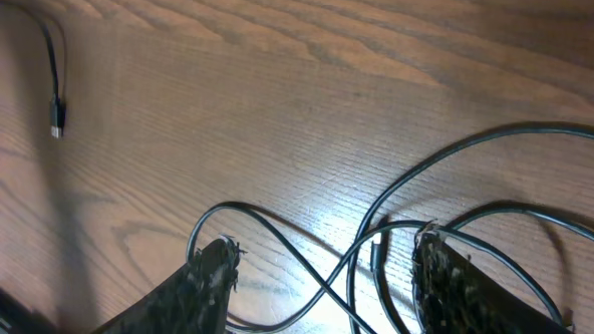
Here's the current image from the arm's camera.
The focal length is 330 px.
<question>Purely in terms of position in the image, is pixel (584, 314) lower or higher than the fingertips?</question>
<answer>lower</answer>
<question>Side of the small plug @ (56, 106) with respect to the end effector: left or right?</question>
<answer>left</answer>
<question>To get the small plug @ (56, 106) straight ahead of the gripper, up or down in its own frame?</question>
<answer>down</answer>
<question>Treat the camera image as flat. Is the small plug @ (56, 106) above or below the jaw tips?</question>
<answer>above</answer>
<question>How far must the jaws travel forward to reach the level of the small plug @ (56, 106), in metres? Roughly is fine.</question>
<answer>0.28 metres</answer>
